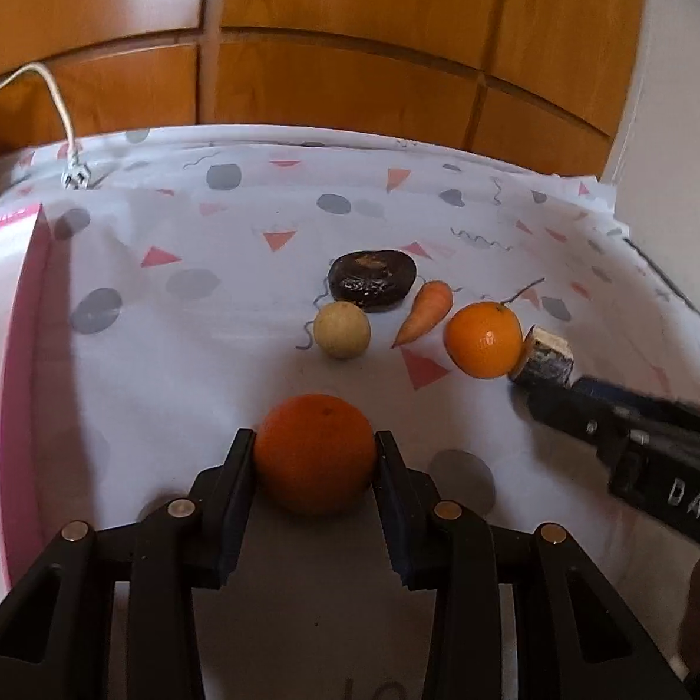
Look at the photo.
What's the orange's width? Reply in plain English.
Approximately 3.5 cm.
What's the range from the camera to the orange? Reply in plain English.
9.6 cm, roughly.
